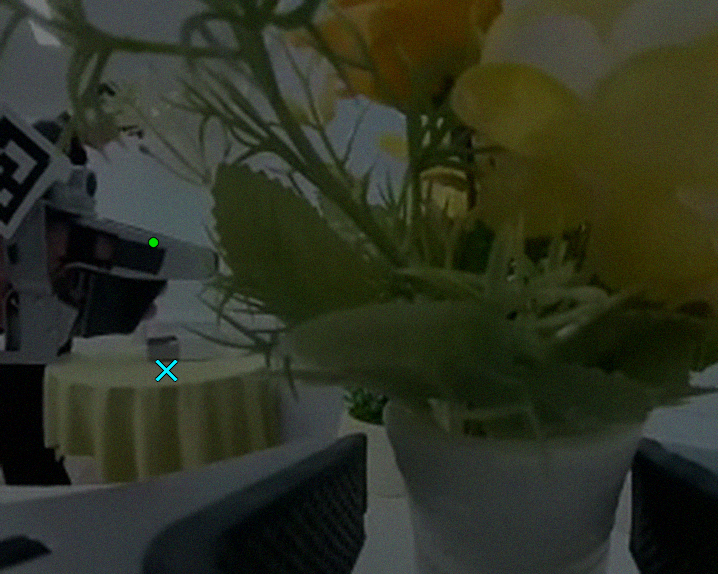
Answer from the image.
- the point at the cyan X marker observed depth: 117 cm.
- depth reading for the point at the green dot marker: 28 cm.
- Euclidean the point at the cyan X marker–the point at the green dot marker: 102 cm.
